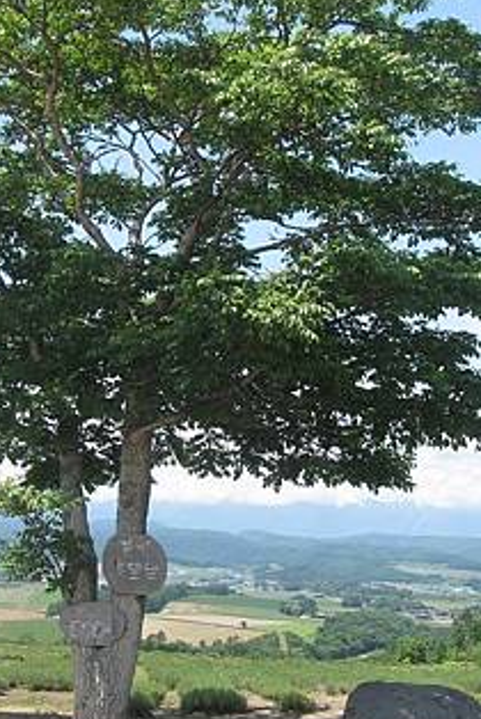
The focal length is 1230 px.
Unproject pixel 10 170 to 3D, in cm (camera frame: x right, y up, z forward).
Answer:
(-338, 278, 1774)

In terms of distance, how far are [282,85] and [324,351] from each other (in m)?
3.65

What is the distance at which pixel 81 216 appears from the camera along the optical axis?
18.5 m

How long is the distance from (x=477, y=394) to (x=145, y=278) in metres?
4.89

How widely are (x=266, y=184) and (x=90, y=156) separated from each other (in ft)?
11.1

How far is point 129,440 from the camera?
18272mm

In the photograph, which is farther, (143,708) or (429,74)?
(143,708)

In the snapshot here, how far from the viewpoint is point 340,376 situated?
55.1 feet

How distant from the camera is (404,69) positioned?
1609 cm

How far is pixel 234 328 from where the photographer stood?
48.4 feet

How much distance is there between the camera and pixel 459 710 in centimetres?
1667

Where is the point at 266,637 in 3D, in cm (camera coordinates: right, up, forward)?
(161, -1739, 7799)

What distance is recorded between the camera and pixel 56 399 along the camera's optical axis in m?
17.1

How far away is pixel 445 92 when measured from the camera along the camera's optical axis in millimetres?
18651

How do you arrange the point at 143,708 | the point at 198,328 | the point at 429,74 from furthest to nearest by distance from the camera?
the point at 143,708
the point at 429,74
the point at 198,328

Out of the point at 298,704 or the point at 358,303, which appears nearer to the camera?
the point at 358,303

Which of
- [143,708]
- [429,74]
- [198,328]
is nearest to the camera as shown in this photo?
[198,328]

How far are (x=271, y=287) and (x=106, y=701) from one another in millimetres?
6614

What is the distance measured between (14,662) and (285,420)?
50.2 ft

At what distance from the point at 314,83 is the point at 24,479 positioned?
839 cm

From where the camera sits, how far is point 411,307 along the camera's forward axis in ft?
51.9

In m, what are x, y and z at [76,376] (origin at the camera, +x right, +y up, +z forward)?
(-2.36, -0.24, 17.57)

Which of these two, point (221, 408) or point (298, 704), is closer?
point (221, 408)
